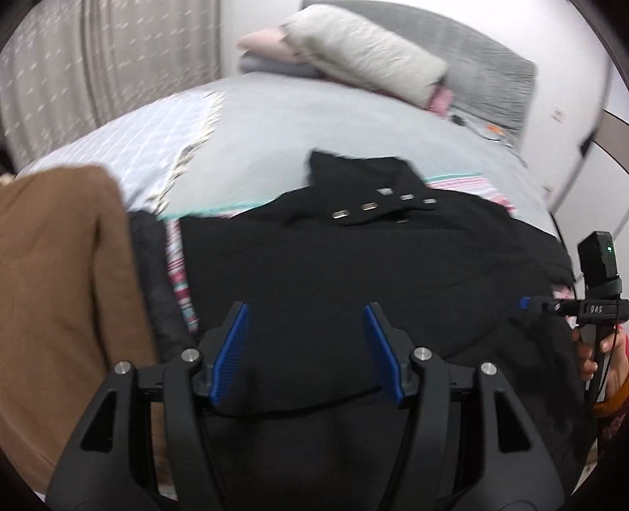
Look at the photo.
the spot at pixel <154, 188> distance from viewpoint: 14.8 inches.
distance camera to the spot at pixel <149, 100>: 54.9 inches.
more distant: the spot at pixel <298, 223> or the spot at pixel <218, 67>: The spot at pixel <218, 67>.
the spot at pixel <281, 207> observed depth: 12.1 inches.
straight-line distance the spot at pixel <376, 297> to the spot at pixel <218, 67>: 97.6 inches.
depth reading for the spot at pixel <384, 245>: 11.0 inches.
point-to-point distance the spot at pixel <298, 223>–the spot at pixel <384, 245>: 4.4 inches.
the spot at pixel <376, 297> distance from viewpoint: 9.1 inches.
